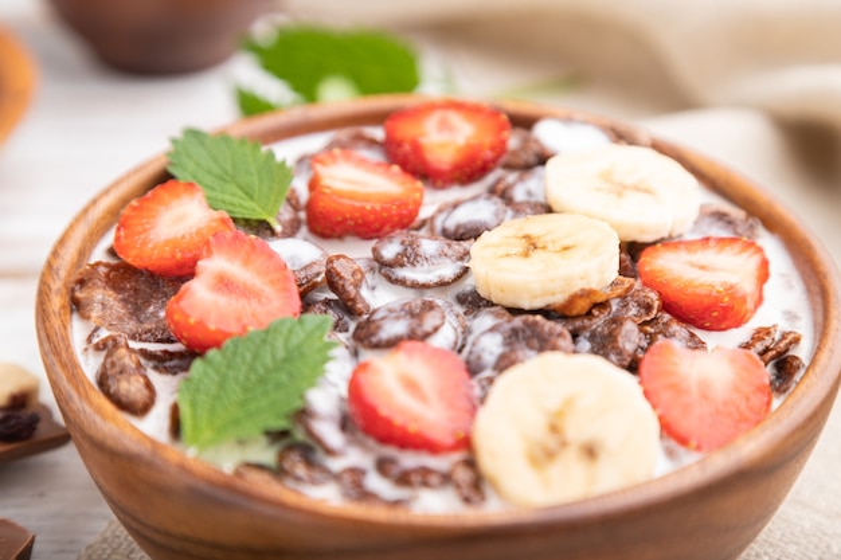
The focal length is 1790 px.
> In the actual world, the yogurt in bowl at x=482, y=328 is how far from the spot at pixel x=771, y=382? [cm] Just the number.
5.3
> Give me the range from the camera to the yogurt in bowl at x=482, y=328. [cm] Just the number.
32.0
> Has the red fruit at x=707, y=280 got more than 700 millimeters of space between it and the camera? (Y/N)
N
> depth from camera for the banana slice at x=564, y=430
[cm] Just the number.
29.5
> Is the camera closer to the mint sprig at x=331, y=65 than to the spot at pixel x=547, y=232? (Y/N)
N
